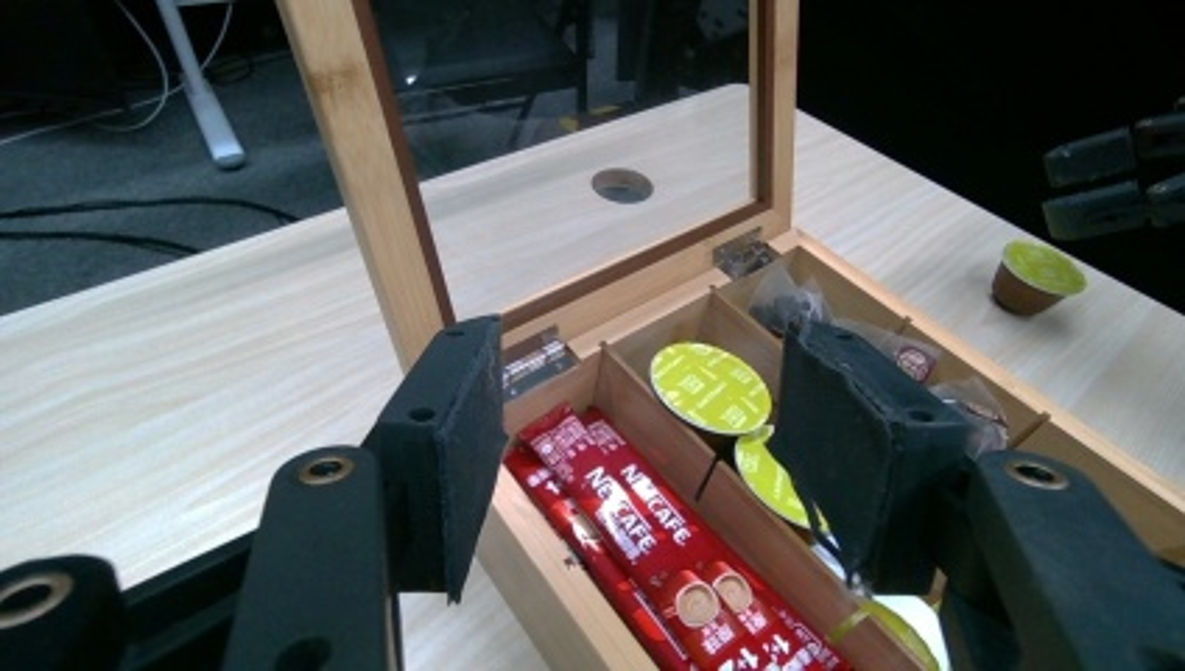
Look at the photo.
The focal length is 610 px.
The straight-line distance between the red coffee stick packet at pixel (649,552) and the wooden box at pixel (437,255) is thirteen centimetres.
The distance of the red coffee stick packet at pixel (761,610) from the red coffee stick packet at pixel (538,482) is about ten centimetres.
